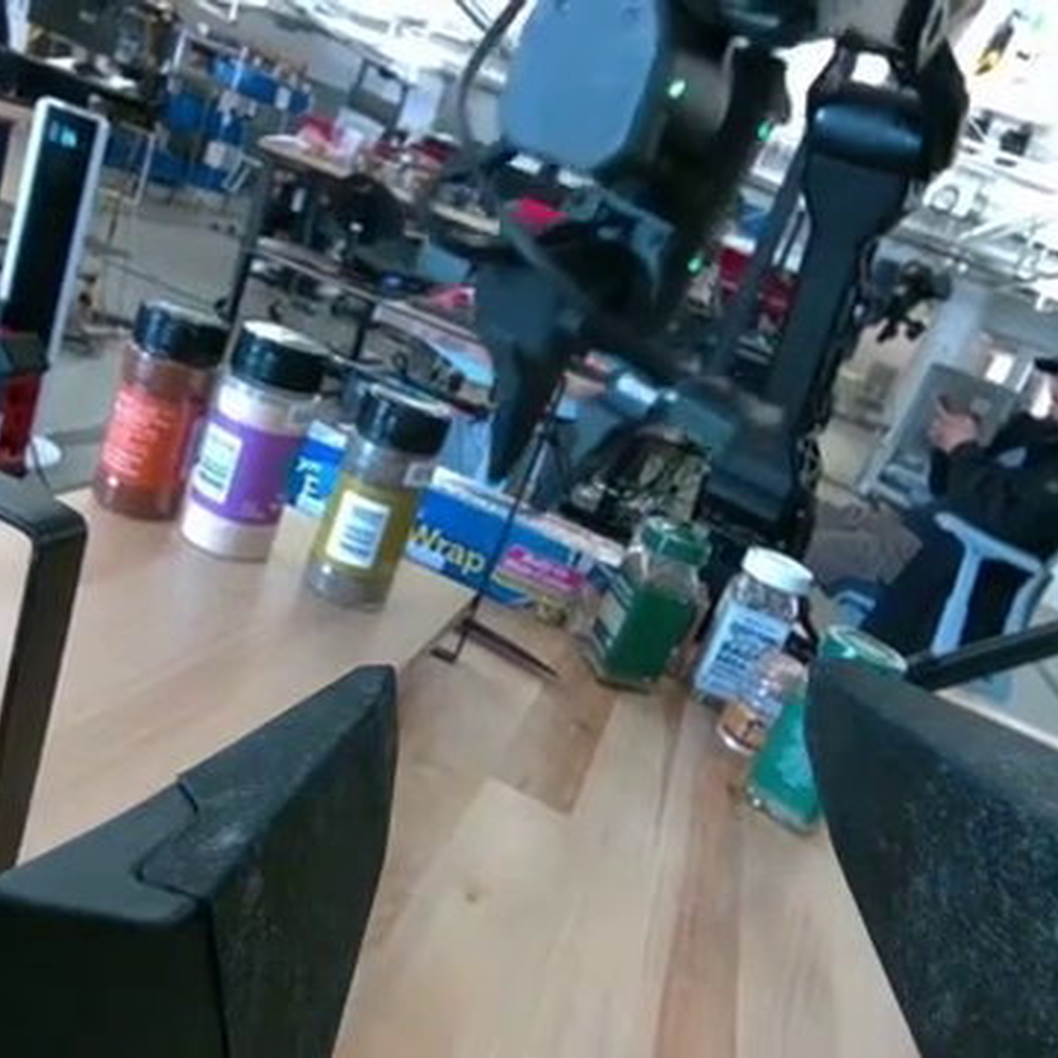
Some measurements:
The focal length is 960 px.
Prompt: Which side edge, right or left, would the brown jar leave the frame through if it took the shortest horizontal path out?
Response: left

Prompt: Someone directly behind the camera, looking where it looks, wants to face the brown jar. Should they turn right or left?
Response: left

